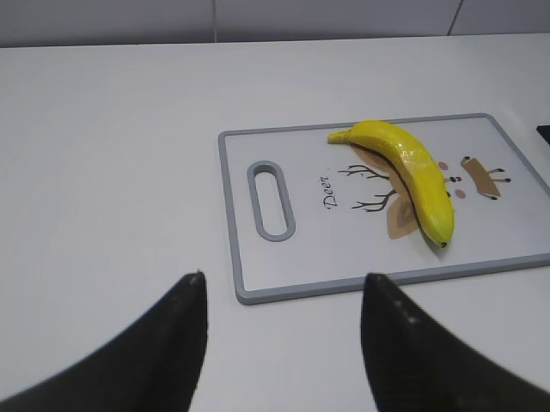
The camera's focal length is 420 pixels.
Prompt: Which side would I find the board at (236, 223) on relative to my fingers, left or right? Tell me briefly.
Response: Going by the photo, left.

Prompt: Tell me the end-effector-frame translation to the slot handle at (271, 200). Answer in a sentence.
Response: Go 0.010 m left, 0.091 m down and 0.317 m forward.

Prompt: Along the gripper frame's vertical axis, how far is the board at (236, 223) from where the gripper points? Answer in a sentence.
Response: In gripper coordinates, the vertical correction needed to align with the board at (236, 223) is 0.103 m down.

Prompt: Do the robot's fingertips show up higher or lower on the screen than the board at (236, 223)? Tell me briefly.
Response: In the 2D image, the robot's fingertips appear lower than the board at (236, 223).

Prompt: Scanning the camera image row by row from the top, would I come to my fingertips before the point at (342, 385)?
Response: Yes.

